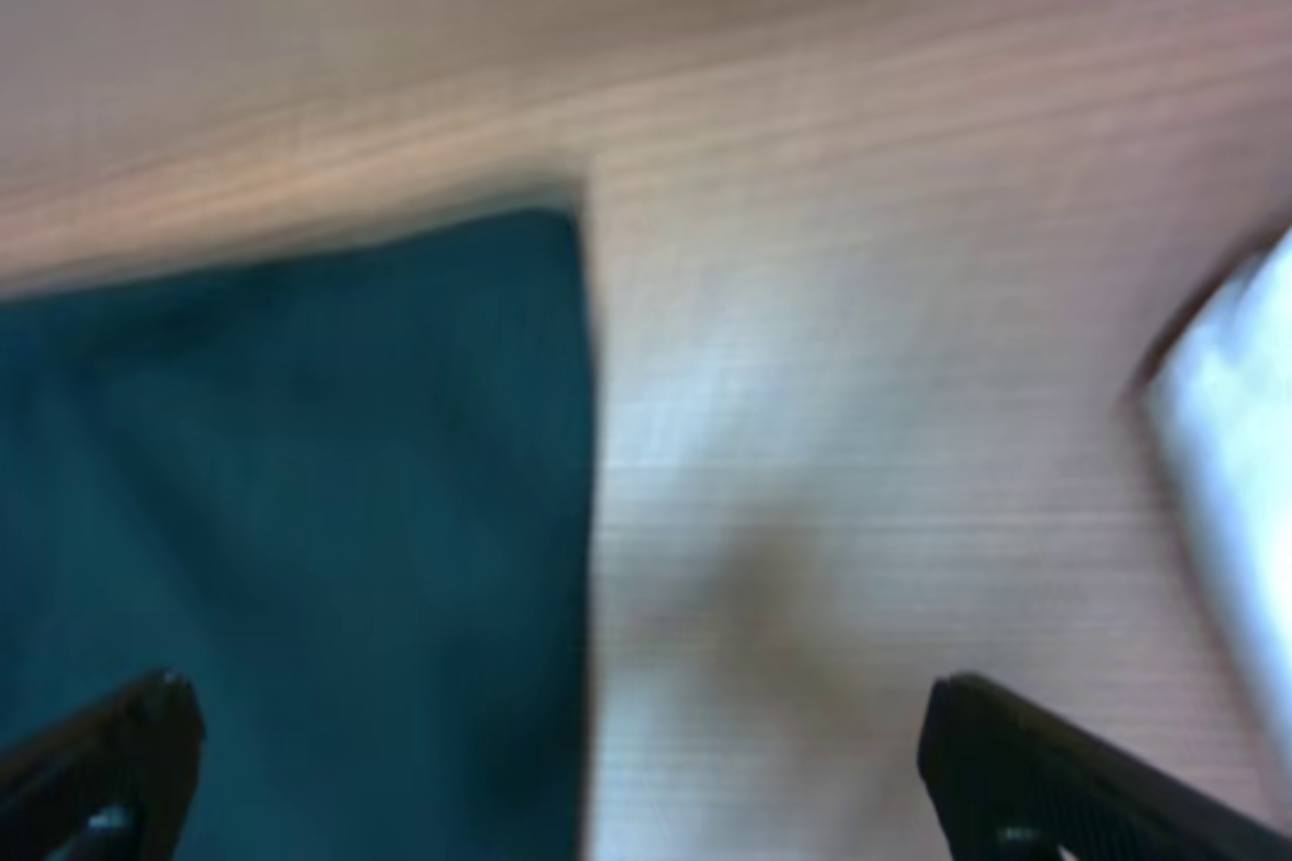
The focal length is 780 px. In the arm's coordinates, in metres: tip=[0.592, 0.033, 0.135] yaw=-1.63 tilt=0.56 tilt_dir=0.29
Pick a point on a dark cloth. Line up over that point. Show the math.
Dark cloth: pixel (223, 474)
Where the gripper would land: (657, 589)
Gap right in the picture ≈ -0.146 m
Gap up in the picture ≈ 0.033 m
Picture right, in the arm's axes = (cos(yaw), sin(yaw)) = (cos(-1.63), sin(-1.63)) = (-0.059, -0.998)
Picture up, in the arm's axes = (-sin(yaw), cos(yaw)) = (0.998, -0.059)
Move = gap right · picture right + gap up · picture up = -0.146 · (-0.059, -0.998) + 0.033 · (0.998, -0.059) = (0.042, 0.144) m
Goal = tip + move = (0.592, 0.033) + (0.042, 0.144) = (0.634, 0.177) m
Distance to move = √(0.042² + 0.144²) = 0.150 m
Already lined up (within 0.02 m)? 0.150 ≥ 0.02, so no
